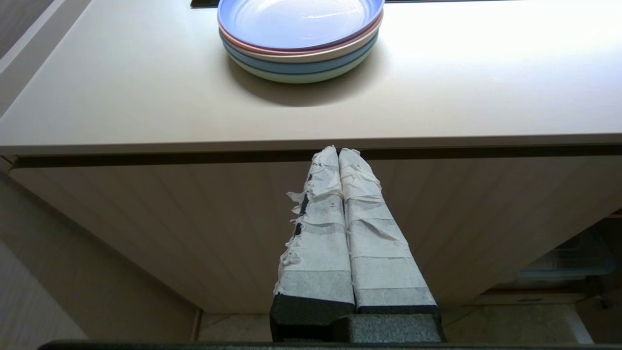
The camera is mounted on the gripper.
Question: Quick one: depth of pixel [449, 129] (cm)?
Answer: Approx. 30.6 cm.

Question: Find the depth of pixel [468, 318]. [cm]
Answer: Approx. 100.9 cm.

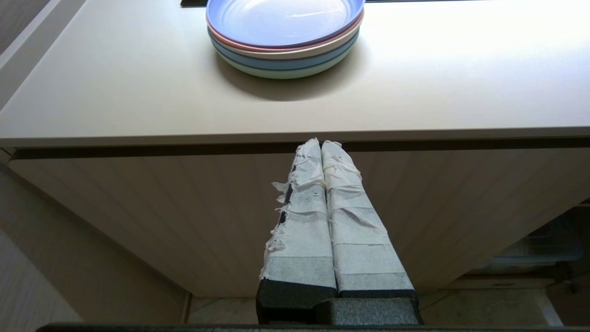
Question: Quick one: depth of pixel [140, 279] (cm)?
Answer: Approx. 71.1 cm.

Question: Find the depth of pixel [39, 315]. [cm]
Answer: Approx. 43.3 cm.

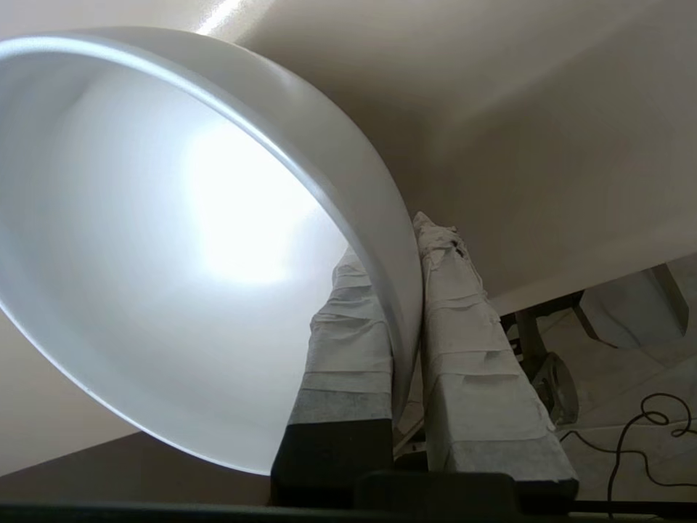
Question: Quick one: depth of pixel [626, 462] (cm)?
Answer: Approx. 137.6 cm.

Question: Find the depth of pixel [629, 395]. [cm]
Answer: Approx. 124.4 cm.

